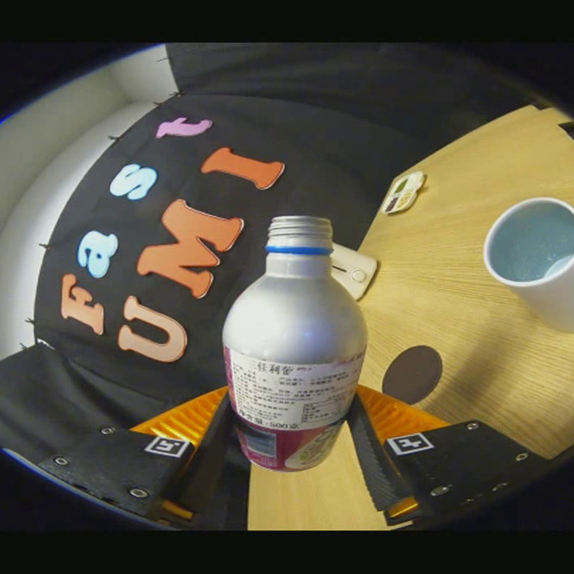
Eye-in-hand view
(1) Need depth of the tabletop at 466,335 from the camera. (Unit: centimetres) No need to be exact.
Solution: Approx. 26 centimetres
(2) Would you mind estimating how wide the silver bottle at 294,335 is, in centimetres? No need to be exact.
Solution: Approx. 6 centimetres
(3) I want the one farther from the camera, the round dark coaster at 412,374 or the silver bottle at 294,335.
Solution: The round dark coaster
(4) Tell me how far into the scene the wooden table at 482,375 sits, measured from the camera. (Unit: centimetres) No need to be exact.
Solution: Approx. 21 centimetres
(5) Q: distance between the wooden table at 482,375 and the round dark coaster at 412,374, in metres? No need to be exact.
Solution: Approx. 0.11 metres
